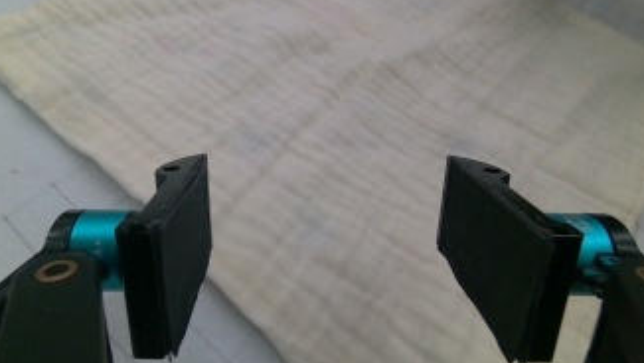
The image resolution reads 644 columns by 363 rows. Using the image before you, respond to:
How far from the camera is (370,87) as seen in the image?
221 millimetres

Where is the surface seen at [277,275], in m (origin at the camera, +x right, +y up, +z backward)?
(-0.016, -0.034, -0.156)

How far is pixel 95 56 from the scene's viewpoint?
0.198 metres

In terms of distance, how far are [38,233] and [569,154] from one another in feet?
0.778

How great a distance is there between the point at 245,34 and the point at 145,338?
0.188 m

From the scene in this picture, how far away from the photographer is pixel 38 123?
0.171m

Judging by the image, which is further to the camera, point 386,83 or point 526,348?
point 386,83

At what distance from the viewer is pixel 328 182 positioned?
182 mm

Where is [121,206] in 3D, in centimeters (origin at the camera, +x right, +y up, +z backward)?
(-7.7, -0.9, -15.8)

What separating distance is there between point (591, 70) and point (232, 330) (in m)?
0.254

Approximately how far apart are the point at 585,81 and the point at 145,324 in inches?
10.72

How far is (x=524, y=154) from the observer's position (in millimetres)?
214

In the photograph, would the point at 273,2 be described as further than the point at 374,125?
Yes

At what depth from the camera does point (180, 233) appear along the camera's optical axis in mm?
79

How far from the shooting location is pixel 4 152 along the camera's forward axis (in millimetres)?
160

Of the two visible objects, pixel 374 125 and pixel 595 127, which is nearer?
pixel 374 125

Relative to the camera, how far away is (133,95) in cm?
18.8

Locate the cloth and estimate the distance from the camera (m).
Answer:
(340, 77), 0.221 m
